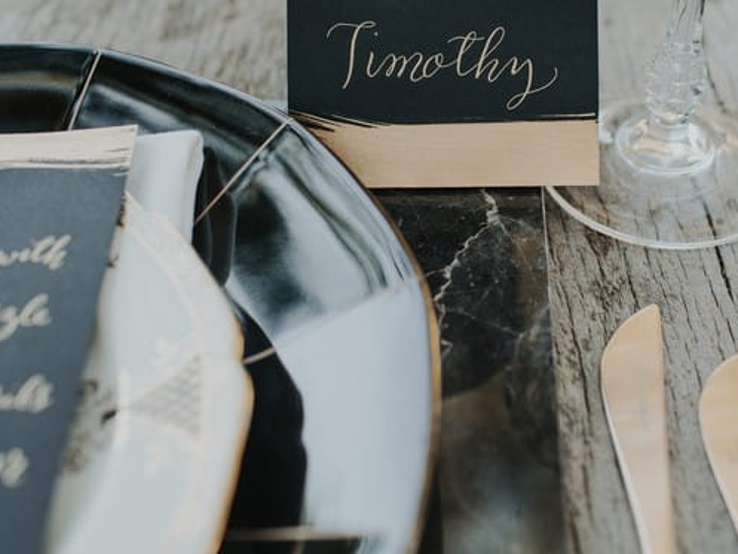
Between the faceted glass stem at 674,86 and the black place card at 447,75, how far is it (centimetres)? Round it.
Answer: 7
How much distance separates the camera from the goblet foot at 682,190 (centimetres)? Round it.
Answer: 50
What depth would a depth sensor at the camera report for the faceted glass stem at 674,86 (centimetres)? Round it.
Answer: 50
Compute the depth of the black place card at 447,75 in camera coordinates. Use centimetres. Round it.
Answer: 48
